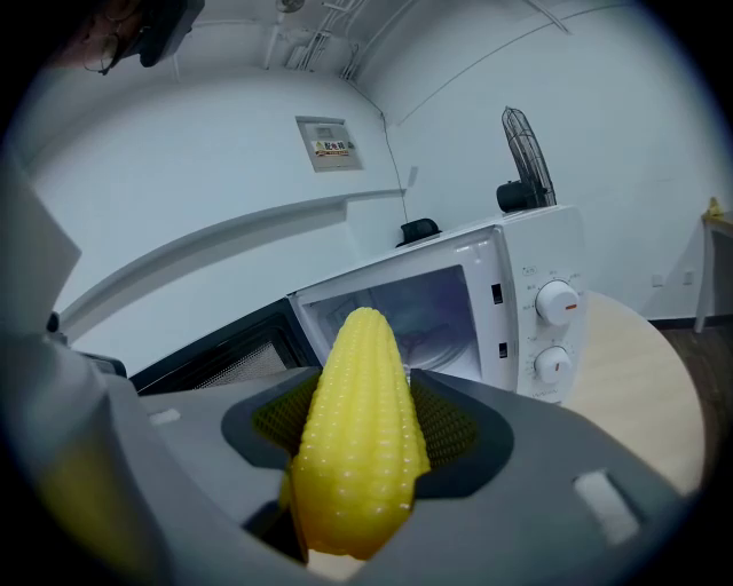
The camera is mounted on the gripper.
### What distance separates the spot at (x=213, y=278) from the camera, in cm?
About 81.5cm

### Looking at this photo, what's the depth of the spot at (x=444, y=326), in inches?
About 15.2in

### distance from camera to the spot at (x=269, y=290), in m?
About 0.993m

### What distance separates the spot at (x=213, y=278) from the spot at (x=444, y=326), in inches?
About 46.3in

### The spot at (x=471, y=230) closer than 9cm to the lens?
No

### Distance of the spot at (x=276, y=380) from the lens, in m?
About 0.064m

